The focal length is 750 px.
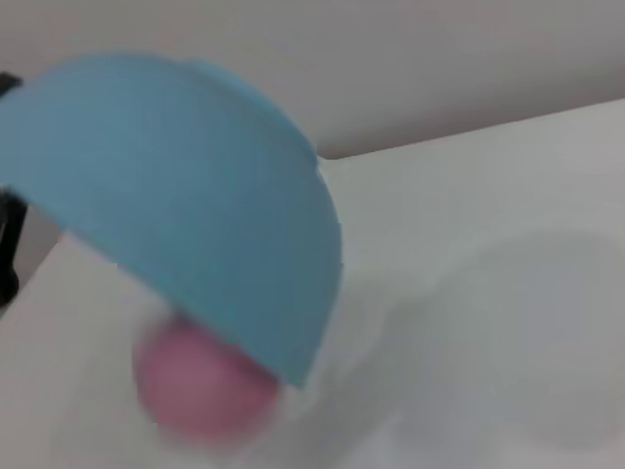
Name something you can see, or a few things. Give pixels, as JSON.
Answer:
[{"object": "overturned blue bowl", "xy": [186, 212]}]

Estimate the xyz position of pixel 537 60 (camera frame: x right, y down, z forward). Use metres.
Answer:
(0.143, -0.111, 0.482)

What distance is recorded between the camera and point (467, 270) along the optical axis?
1.381 feet

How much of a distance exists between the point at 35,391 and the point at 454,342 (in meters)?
0.42

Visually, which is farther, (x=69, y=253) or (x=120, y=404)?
(x=69, y=253)

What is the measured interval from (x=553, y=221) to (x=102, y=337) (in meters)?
0.40

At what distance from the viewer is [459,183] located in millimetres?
480

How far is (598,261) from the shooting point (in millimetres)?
368

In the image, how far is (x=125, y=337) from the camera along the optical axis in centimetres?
62.1

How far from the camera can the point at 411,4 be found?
1.586 feet

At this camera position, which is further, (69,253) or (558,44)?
(69,253)

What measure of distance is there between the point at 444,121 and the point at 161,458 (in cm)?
30.6

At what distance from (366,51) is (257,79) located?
10.8cm

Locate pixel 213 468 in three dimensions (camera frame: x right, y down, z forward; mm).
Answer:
(-57, 136, 442)

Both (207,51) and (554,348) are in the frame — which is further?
(207,51)

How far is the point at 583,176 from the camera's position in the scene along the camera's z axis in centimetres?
41.5

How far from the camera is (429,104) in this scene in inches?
21.64

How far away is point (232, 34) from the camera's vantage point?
573 millimetres
